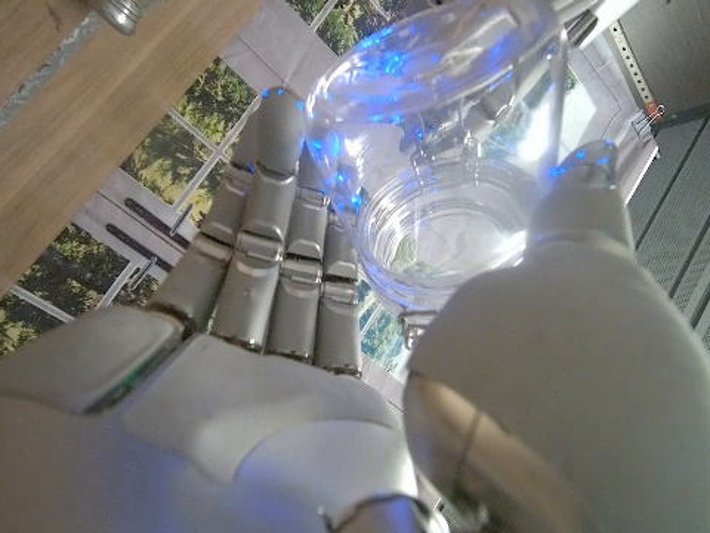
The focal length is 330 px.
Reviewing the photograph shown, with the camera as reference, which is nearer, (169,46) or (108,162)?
(169,46)

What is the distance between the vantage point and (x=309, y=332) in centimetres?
10.2

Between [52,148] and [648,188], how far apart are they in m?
2.02

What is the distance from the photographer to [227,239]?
0.10 metres

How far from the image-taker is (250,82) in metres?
0.57

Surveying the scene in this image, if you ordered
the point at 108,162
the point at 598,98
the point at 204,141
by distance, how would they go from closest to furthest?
the point at 108,162 → the point at 204,141 → the point at 598,98

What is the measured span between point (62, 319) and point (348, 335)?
59.2cm

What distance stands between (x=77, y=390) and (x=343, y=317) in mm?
71

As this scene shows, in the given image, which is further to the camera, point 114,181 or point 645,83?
point 645,83

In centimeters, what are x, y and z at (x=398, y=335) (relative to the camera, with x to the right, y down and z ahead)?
(9.2, 13.6, 70.3)

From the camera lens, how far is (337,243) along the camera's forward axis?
0.12 m

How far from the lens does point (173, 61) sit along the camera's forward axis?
435mm

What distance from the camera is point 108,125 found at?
1.313 feet

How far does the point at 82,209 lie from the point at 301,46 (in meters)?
0.44

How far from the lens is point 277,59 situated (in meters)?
0.59

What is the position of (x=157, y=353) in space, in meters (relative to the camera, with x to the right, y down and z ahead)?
(-0.040, 0.016, 0.065)

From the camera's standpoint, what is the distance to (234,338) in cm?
8.4
